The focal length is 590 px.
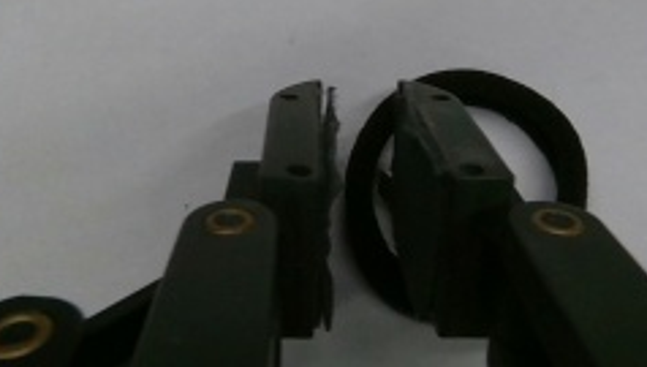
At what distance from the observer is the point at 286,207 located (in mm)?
77

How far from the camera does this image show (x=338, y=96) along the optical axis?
12.0 centimetres

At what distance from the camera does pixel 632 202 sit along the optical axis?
0.11 m

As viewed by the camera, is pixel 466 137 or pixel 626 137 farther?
pixel 626 137

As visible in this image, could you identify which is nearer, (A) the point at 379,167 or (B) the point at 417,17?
(A) the point at 379,167

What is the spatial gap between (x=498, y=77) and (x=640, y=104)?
3.0 cm

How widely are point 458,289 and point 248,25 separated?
2.89 inches

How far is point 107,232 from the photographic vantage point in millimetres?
113

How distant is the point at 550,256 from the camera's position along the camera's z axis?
0.07 m

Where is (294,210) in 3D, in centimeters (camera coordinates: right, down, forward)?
(-0.4, 0.3, 7.7)

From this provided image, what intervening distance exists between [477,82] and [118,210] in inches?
2.92

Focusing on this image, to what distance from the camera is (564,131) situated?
112mm

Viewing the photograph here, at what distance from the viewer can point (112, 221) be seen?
11.3 cm

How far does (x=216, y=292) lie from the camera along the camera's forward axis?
0.198ft

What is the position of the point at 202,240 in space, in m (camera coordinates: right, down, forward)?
(-0.014, 0.006, 0.068)

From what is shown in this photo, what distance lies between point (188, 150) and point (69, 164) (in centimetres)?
2.4

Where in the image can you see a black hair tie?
[566,150]

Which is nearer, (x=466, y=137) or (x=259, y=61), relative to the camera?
(x=466, y=137)
